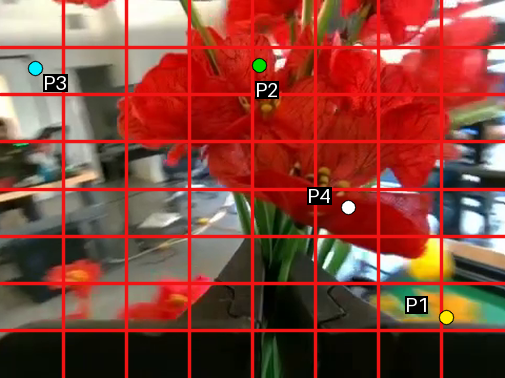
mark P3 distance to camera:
157.8 inches
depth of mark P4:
3.3 inches
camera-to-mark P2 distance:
3.8 inches
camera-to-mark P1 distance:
26.5 inches
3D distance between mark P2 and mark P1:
29.4 inches
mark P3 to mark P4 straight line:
195.6 inches
